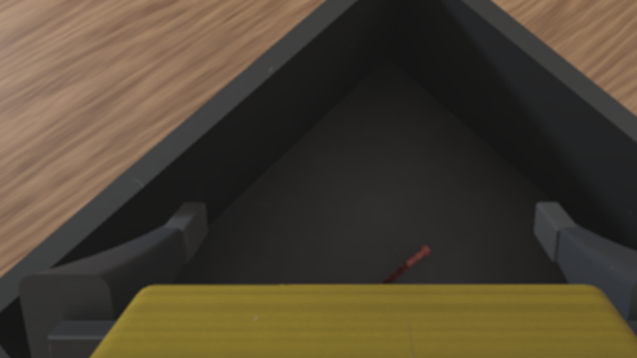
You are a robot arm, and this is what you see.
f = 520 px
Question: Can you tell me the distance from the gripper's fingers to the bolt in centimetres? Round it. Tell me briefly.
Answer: About 7 centimetres.

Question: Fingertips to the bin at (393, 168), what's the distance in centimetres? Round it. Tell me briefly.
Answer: The fingertips are 8 centimetres from the bin.

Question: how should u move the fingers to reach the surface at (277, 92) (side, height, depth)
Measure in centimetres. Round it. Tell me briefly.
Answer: Estimate: 3 centimetres left, 4 centimetres up and 3 centimetres forward.

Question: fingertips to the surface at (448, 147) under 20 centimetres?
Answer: yep

